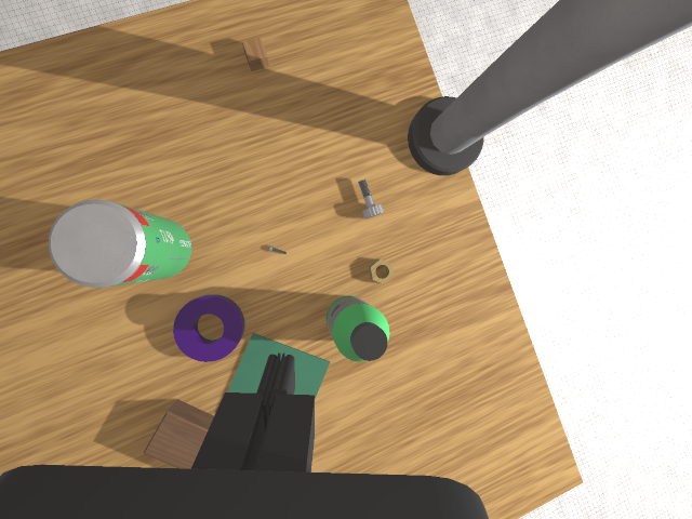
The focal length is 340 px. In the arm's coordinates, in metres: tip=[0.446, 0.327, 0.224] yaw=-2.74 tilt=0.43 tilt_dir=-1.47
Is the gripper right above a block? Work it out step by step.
Block: pixel (180, 435)
Where the gripper would land: (291, 303)
Error right in the image ≈ -0.107 m
Error up in the image ≈ -0.131 m
Image right, in the arm's axes = (cos(yaw), sin(yaw)) = (cos(-2.74), sin(-2.74)) = (-0.920, -0.391)
Image up, in the arm's axes = (-sin(yaw), cos(yaw)) = (0.391, -0.920)
Move = error right × image right + error up × image up = -0.107 × (-0.920, -0.391) + (-0.131) × (0.391, -0.920) = (0.047, 0.162) m
Goal = tip + move = (0.446, 0.327) + (0.047, 0.162) = (0.493, 0.489) m
Distance to move = √(0.047² + 0.162²) = 0.169 m
Lined up (within 0.02 m)? 0.169 ≥ 0.02, so no
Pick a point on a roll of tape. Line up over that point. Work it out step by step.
Roll of tape: pixel (191, 333)
Where the gripper would land: (291, 303)
Error right in the image ≈ -0.102 m
Error up in the image ≈ -0.031 m
Image right, in the arm's axes = (cos(yaw), sin(yaw)) = (cos(-2.74), sin(-2.74)) = (-0.920, -0.391)
Image up, in the arm's axes = (-sin(yaw), cos(yaw)) = (0.391, -0.920)
Move = error right × image right + error up × image up = -0.102 × (-0.920, -0.391) + (-0.031) × (0.391, -0.920) = (0.082, 0.068) m
Goal = tip + move = (0.446, 0.327) + (0.082, 0.068) = (0.528, 0.395) m
Distance to move = √(0.082² + 0.068²) = 0.107 m
Already lined up (within 0.02 m)? 0.107 ≥ 0.02, so no
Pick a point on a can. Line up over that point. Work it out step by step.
Can: pixel (116, 244)
Where the gripper would land: (291, 303)
Error right in the image ≈ -0.128 m
Error up in the image ≈ 0.057 m
Image right, in the arm's axes = (cos(yaw), sin(yaw)) = (cos(-2.74), sin(-2.74)) = (-0.920, -0.391)
Image up, in the arm's axes = (-sin(yaw), cos(yaw)) = (0.391, -0.920)
Move = error right × image right + error up × image up = -0.128 × (-0.920, -0.391) + 0.057 × (0.391, -0.920) = (0.140, -0.002) m
Goal = tip + move = (0.446, 0.327) + (0.140, -0.002) = (0.586, 0.325) m
Distance to move = √(0.140² + (-0.002)²) = 0.140 m
Already lined up (within 0.02 m)? 0.140 ≥ 0.02, so no
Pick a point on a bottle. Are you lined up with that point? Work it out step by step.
Bottle: pixel (358, 329)
Where the gripper would land: (291, 303)
Error right in the image ≈ 0.057 m
Error up in the image ≈ -0.006 m
Image right, in the arm's axes = (cos(yaw), sin(yaw)) = (cos(-2.74), sin(-2.74)) = (-0.920, -0.391)
Image up, in the arm's axes = (-sin(yaw), cos(yaw)) = (0.391, -0.920)
Move = error right × image right + error up × image up = 0.057 × (-0.920, -0.391) + (-0.006) × (0.391, -0.920) = (-0.055, -0.017) m
Goal = tip + move = (0.446, 0.327) + (-0.055, -0.017) = (0.391, 0.310) m
Distance to move = √((-0.055)² + (-0.017)²) = 0.058 m
Lined up (within 0.02 m)? 0.058 ≥ 0.02, so no
